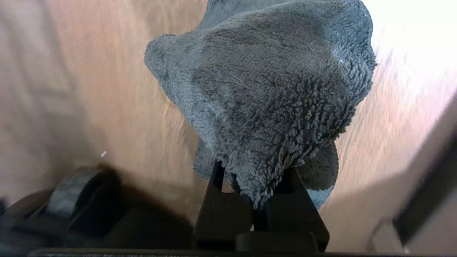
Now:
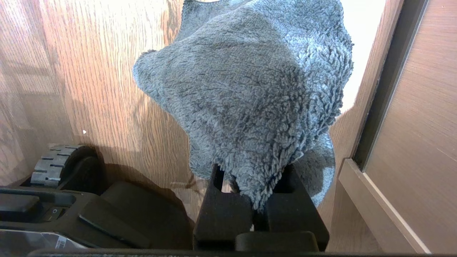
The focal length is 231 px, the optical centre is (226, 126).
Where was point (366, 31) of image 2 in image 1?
[441, 86]
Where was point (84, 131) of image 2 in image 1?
[103, 153]
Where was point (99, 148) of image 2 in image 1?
[116, 173]
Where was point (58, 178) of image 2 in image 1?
[73, 209]
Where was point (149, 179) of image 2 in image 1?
[165, 204]
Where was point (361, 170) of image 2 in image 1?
[403, 242]
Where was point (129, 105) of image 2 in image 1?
[147, 136]
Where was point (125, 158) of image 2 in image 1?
[142, 184]
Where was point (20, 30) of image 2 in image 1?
[42, 55]
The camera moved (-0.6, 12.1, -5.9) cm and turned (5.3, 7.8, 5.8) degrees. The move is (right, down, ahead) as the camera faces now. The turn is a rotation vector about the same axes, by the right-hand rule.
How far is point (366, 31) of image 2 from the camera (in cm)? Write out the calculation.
Match in image 1: (441, 86)
Lens distortion: too large to triangulate
Depth by eye: about 41.2 cm
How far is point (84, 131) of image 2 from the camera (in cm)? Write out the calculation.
Match in image 1: (103, 153)
Lens distortion: small
With the camera's turn undone = (103, 153) rotated by (-5.3, -7.8, -5.8) degrees = (61, 194)
Disparity in y = 194 - 131 = 63 px
Pixels from centre = 194 - 126 = 68 px
Depth = (focal length * move down - pixels from centre * move ahead) / disparity = (231 * 12.1 - 68 * (-5.9)) / 63 = (2795.1 - (-401.2)) / 63 = 3196.3 / 63 = 50.7 cm
